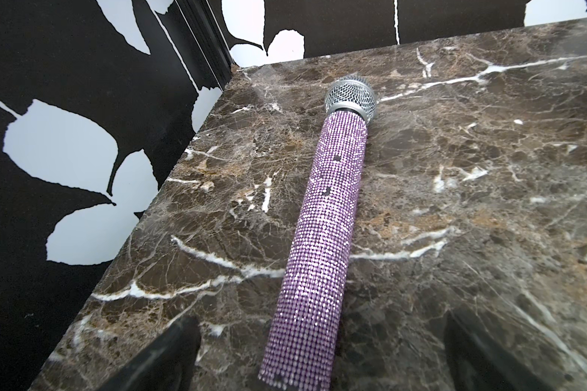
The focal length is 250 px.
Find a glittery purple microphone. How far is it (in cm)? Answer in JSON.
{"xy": [297, 364], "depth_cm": 11.7}
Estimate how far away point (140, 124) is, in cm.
30.9
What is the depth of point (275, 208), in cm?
22.0
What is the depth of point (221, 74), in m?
0.444
